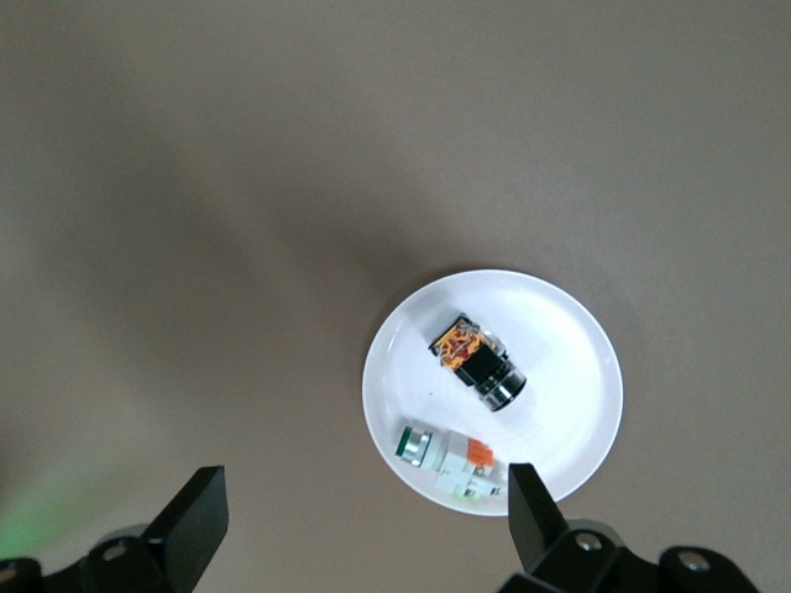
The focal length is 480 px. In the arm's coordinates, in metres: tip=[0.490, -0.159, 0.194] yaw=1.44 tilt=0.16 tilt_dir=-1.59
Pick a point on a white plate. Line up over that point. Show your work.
White plate: pixel (559, 426)
Spot straight below the gripper: (424, 342)
Offset right in the image ≈ 0.099 m
Offset up in the image ≈ -0.062 m
Image right, in the arm's axes = (cos(yaw), sin(yaw)) = (cos(1.44), sin(1.44)) = (0.130, 0.991)
Image up, in the arm's axes = (-sin(yaw), cos(yaw)) = (-0.991, 0.130)
Move = offset right × image right + offset up × image up = 0.099 × (0.130, 0.991) + (-0.062) × (-0.991, 0.130) = (0.074, 0.090) m
Goal = tip + move = (0.490, -0.159) + (0.074, 0.090) = (0.564, -0.069) m
Distance to move = √(0.074² + 0.090²) = 0.117 m
Lined up already (within 0.02 m)? 0.117 ≥ 0.02, so no
